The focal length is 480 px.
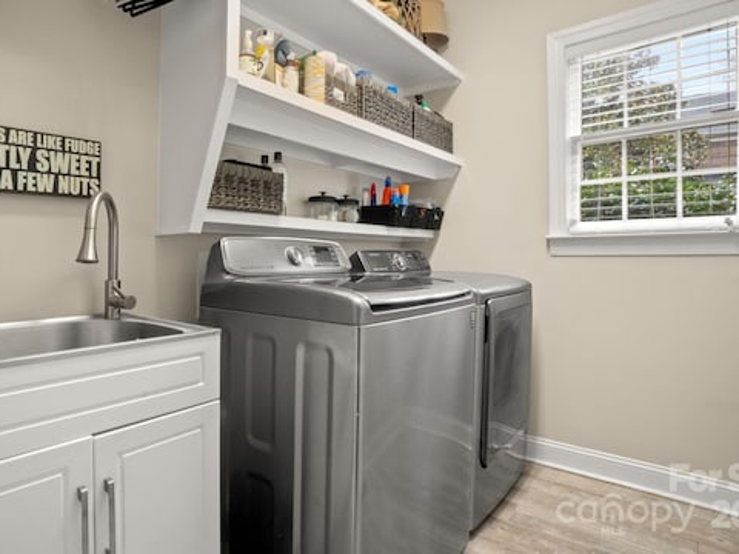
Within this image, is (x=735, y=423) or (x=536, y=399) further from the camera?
(x=536, y=399)

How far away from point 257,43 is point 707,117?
2040 mm

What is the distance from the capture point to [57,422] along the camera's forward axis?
97cm

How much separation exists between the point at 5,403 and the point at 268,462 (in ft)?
2.68

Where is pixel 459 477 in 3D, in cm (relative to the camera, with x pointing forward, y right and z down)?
(183, 33, 75)

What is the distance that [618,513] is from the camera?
224 centimetres

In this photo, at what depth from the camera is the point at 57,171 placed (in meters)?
1.44

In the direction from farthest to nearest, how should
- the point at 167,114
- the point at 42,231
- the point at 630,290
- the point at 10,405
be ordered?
the point at 630,290, the point at 167,114, the point at 42,231, the point at 10,405

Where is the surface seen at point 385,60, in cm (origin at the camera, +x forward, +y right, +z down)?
(266, 8, -118)

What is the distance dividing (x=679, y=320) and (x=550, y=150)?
1044mm

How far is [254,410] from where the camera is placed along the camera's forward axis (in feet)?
5.14

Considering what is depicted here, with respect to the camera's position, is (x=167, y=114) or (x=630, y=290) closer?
(x=167, y=114)

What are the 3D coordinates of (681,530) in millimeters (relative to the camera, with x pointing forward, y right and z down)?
(2136, 1303, 1065)

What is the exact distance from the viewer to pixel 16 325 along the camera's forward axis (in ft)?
4.34

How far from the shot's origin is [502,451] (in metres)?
2.20

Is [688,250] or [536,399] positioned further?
[536,399]

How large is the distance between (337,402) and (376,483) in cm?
28

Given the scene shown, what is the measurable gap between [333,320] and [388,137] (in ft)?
3.84

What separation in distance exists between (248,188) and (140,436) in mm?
1005

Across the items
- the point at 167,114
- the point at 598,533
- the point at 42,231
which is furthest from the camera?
the point at 598,533

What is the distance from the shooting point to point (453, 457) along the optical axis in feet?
5.85

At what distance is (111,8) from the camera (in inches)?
61.9

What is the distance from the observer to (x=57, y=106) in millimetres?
1452
